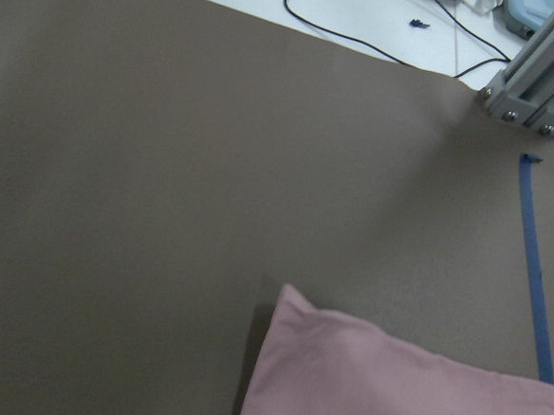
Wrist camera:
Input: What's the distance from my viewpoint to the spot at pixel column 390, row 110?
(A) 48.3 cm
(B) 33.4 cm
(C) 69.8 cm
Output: B
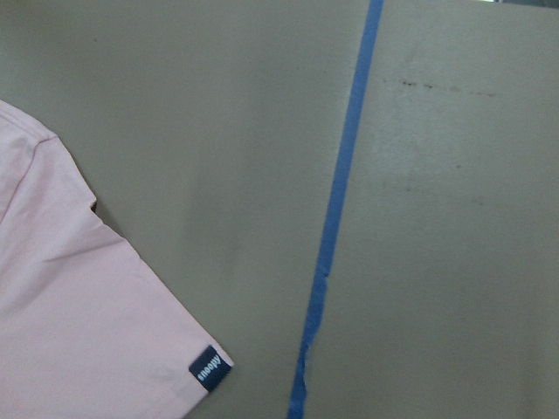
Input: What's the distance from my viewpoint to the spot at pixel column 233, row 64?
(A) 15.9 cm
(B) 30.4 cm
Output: B
